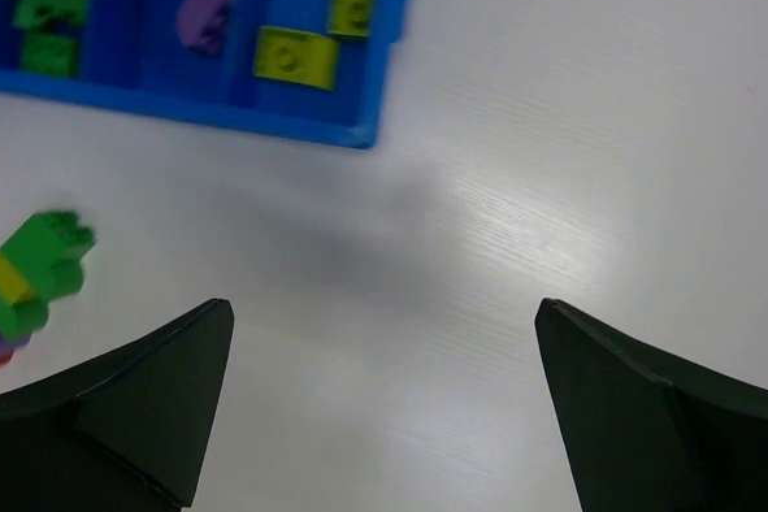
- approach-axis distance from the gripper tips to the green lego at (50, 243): 13.5 cm
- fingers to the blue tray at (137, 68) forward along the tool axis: 22.5 cm
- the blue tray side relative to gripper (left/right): left
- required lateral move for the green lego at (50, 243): left
